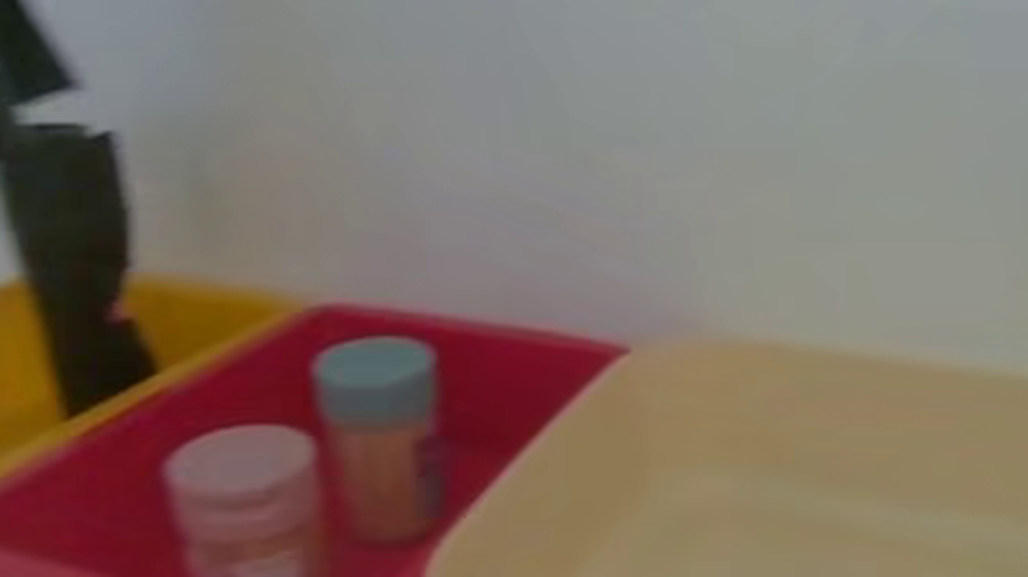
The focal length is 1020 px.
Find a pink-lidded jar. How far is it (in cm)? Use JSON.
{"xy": [239, 485], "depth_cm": 33.8}
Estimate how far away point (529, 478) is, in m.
0.370
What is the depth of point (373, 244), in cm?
52.3
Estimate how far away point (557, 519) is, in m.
0.398
